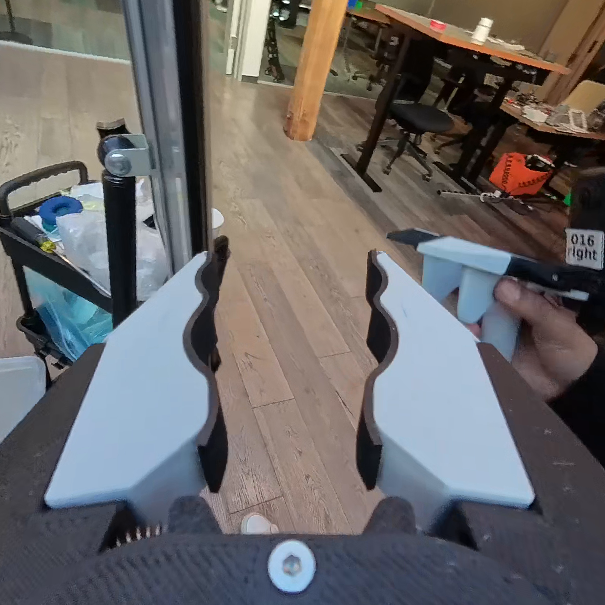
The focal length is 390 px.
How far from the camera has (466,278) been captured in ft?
0.944

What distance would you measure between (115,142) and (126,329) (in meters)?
0.239

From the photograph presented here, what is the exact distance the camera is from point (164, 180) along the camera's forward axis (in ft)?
0.908

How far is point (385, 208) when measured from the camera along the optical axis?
109.13 inches

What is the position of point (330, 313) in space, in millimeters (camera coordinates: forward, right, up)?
(1822, 130, -52)

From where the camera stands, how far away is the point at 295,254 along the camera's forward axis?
6.859 feet

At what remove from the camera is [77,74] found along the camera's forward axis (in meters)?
3.068

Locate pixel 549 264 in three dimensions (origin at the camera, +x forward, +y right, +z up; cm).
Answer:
(27.8, 17.3, 2.7)

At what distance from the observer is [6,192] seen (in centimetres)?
71.4

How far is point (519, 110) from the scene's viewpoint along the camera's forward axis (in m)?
3.062

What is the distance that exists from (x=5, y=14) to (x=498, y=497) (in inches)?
195.23

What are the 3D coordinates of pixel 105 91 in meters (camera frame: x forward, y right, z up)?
(2.969, -1.504, 1.615)

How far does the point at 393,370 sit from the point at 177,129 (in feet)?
0.623

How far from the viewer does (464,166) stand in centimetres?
345.9

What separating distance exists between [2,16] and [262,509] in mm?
4562

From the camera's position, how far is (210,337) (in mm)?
104
